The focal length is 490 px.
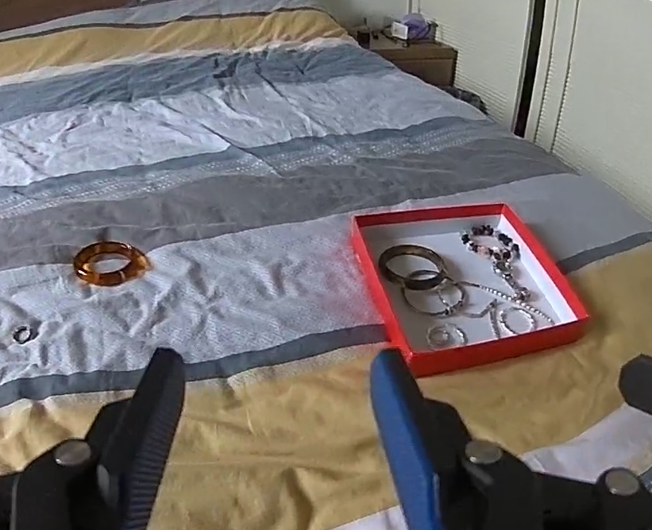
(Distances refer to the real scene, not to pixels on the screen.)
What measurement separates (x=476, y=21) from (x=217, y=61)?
1.12 m

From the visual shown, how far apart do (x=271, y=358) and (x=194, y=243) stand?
0.20 meters

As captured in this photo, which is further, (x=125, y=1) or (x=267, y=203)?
(x=125, y=1)

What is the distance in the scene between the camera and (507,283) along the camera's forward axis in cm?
53.7

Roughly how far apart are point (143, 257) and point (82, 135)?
455mm

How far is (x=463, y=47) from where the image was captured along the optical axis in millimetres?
1853

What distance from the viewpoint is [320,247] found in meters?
0.57

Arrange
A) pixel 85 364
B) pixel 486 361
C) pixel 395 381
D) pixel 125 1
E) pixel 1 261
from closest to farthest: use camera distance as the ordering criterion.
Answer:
pixel 395 381, pixel 85 364, pixel 486 361, pixel 1 261, pixel 125 1

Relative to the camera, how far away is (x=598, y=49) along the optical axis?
124.6 centimetres

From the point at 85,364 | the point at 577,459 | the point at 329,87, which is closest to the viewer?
the point at 577,459

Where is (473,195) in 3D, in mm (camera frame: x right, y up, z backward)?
(216, 99, -683)

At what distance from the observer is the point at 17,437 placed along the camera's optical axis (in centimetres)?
33.3

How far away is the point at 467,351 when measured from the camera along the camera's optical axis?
1.394 feet

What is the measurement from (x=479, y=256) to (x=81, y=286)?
0.46 metres

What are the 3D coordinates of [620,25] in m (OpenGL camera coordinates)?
(0.902, 0.683, -1.135)

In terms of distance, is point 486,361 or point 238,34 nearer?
point 486,361

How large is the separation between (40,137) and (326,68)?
0.74m

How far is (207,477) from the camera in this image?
33.6 centimetres

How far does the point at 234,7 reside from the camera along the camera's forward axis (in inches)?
58.76

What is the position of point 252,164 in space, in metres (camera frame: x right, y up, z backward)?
(-0.114, 0.156, -0.740)

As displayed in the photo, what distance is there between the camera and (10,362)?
0.40m

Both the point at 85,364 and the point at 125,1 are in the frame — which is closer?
the point at 85,364

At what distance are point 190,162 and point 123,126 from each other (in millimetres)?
247
